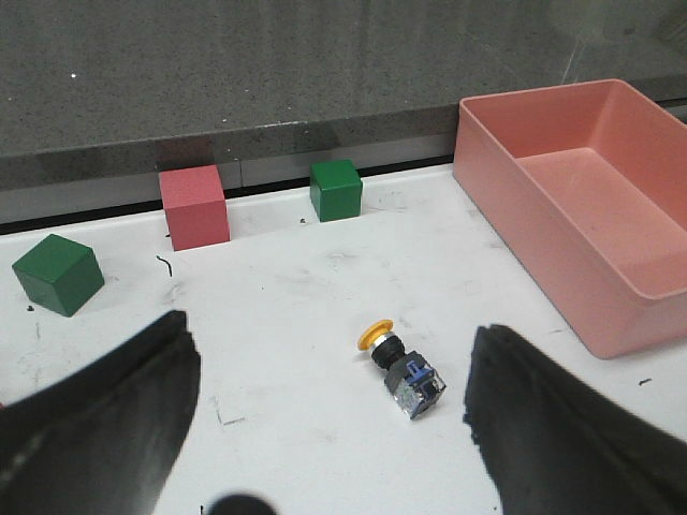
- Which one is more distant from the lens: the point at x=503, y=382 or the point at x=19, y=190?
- The point at x=19, y=190
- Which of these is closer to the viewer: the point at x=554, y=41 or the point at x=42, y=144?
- The point at x=42, y=144
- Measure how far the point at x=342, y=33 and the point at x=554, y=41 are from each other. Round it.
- 31 centimeters
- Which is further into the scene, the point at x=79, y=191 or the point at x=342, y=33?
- The point at x=342, y=33
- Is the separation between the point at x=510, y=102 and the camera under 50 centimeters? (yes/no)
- No
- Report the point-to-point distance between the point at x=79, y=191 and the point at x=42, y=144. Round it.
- 6 centimeters
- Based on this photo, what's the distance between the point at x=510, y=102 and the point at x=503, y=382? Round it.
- 59 centimeters
